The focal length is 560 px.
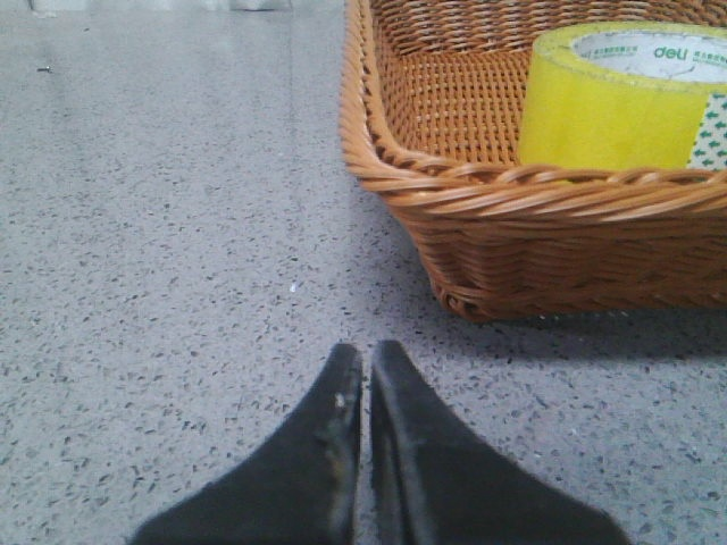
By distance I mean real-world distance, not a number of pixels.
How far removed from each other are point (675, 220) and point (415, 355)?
0.086 metres

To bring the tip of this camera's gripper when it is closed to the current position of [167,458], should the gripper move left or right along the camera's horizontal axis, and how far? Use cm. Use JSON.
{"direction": "left", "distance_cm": 5.3}

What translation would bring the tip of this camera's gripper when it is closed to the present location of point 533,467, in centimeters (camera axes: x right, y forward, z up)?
(4.6, 3.5, -2.5)

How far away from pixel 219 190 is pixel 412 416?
21.4 cm

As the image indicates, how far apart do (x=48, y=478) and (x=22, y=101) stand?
312mm

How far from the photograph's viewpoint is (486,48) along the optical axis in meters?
0.413

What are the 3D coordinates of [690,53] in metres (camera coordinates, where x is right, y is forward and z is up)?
(0.147, 0.256, 0.089)

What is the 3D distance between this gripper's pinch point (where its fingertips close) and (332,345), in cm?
7.2

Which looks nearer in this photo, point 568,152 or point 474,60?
point 568,152

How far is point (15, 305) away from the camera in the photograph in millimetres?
206

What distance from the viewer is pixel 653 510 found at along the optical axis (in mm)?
141

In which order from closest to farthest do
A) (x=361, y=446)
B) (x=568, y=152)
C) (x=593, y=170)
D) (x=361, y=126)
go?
(x=361, y=446)
(x=593, y=170)
(x=361, y=126)
(x=568, y=152)

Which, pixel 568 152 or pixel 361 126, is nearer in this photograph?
pixel 361 126

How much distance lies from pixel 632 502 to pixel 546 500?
0.342 feet

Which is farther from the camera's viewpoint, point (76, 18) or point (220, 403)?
point (76, 18)

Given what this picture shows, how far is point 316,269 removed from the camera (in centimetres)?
22.0

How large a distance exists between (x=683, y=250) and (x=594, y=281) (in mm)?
25

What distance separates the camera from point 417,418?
0.264 feet

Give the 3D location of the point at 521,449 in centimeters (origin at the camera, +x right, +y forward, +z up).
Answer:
(4.4, 15.6, -5.5)

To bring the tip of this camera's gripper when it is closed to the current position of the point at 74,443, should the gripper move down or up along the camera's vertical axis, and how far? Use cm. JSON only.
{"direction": "down", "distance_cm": 2.1}

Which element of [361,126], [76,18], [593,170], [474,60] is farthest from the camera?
[76,18]

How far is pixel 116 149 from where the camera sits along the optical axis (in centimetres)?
31.2

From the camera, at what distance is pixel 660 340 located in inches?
7.41

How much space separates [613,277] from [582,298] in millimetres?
13

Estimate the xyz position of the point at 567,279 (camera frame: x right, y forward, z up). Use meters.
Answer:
(0.062, 0.171, -0.009)

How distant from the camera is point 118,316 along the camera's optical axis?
0.200 m

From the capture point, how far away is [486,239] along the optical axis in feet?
0.505
